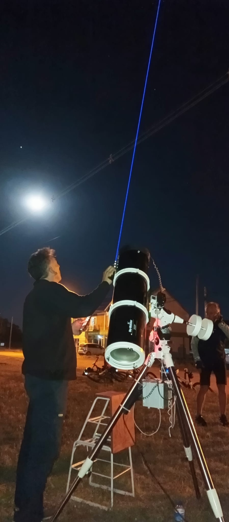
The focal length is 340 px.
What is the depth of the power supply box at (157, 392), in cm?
283.2
